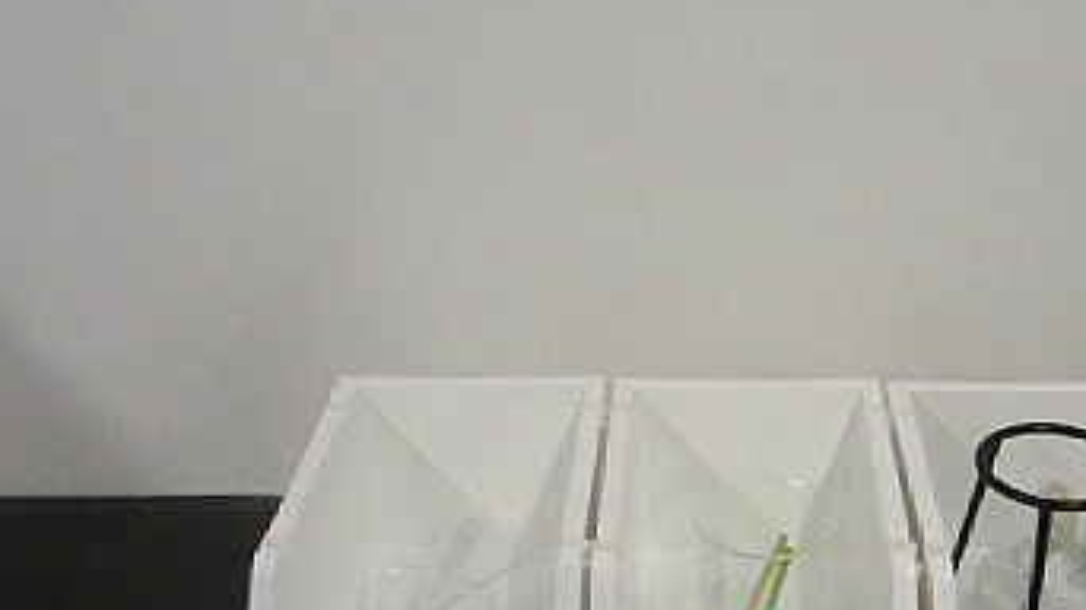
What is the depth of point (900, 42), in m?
0.885
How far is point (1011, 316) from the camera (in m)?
0.949
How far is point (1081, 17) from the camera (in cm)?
87.9
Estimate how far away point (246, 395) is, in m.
0.973
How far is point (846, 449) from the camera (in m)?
0.908
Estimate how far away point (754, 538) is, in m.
0.921
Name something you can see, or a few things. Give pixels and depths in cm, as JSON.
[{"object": "glass beaker with droppers", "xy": [757, 551], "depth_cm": 92.2}, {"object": "black metal tripod stand", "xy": [985, 462], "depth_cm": 89.7}]
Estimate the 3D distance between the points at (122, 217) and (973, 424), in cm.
51.8
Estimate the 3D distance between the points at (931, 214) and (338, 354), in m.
0.371
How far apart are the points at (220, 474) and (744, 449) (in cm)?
34.4
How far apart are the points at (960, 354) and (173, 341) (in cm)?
48.4
